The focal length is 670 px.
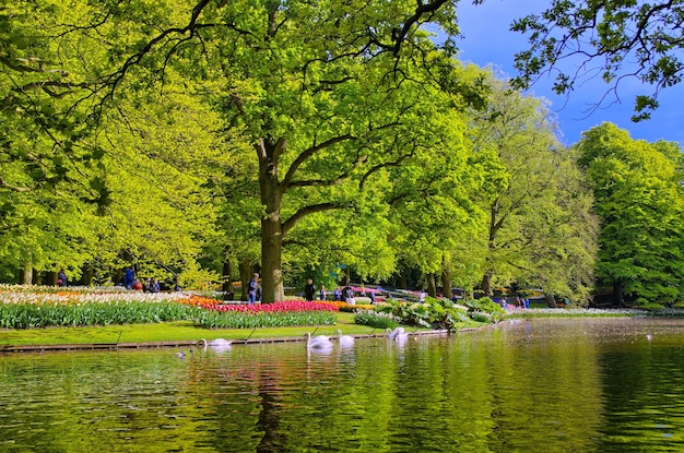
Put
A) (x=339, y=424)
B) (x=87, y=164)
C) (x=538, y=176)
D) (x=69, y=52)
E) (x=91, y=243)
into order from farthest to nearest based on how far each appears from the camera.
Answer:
1. (x=538, y=176)
2. (x=91, y=243)
3. (x=69, y=52)
4. (x=339, y=424)
5. (x=87, y=164)

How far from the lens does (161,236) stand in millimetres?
28156

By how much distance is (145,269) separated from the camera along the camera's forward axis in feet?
101

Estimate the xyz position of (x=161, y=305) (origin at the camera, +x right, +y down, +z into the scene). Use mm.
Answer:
(-6524, 2838, 24156)

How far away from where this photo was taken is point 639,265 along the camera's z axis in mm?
64562

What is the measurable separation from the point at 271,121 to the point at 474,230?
12.4 metres

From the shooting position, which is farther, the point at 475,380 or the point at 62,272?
the point at 62,272

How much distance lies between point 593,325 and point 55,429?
34.5 metres

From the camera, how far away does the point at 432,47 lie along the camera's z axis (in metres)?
12.2

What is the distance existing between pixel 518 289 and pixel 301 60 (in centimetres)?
6532

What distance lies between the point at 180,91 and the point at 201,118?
4605mm

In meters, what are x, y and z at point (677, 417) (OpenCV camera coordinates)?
(4.47, 2.54, 8.91)

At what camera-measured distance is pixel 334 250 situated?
3328 cm

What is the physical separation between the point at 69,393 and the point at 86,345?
8633 mm

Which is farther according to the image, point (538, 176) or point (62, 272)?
point (538, 176)

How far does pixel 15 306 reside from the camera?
2028 cm

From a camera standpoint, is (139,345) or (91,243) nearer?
(139,345)

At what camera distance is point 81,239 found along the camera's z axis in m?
29.4

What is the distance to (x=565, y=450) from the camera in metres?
6.97

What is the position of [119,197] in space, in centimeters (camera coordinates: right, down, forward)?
(-812, -108, 2444)

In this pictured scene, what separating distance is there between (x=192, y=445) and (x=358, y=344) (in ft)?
51.0

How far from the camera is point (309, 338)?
66.6 feet

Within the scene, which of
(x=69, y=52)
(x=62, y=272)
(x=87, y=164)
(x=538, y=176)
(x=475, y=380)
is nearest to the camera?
(x=87, y=164)
